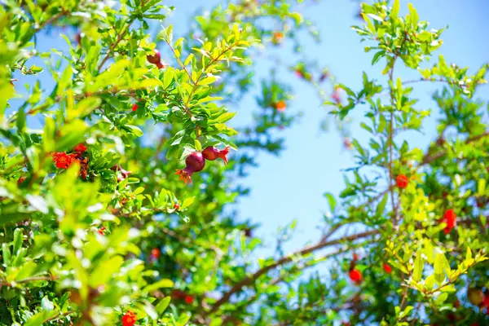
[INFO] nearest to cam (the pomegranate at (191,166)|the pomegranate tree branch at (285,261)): the pomegranate
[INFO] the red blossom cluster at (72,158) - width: 6.0 cm
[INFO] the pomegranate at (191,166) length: 5.9 cm
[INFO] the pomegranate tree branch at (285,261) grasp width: 1.8 cm
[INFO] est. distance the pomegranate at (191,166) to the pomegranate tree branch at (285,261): 78.1 cm
